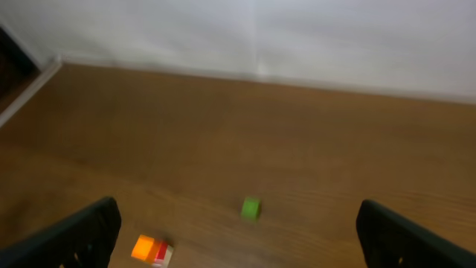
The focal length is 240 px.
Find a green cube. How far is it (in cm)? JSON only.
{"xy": [250, 211], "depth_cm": 42.3}
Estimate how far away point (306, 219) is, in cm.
42.3
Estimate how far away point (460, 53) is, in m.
0.48
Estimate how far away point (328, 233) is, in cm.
40.4
